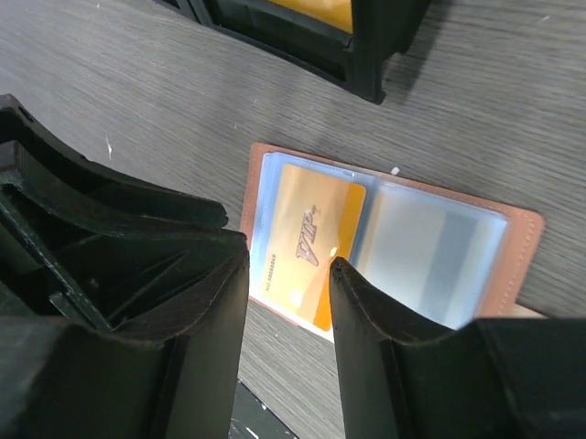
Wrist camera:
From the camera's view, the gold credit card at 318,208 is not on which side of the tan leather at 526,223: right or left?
right
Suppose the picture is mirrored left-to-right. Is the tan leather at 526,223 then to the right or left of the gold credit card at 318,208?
left
